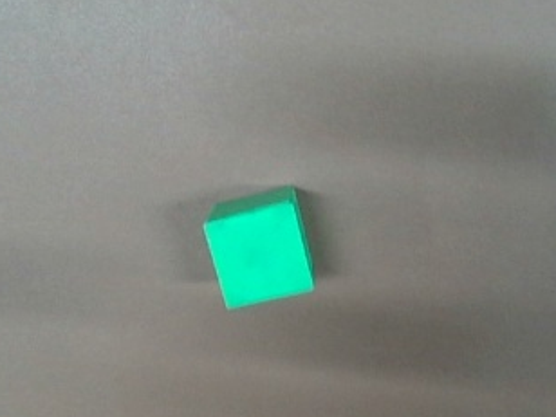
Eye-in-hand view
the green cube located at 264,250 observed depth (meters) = 0.255
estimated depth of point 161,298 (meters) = 0.300
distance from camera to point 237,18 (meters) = 0.275
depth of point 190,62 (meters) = 0.279
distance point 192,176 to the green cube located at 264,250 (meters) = 0.053
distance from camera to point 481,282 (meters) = 0.291
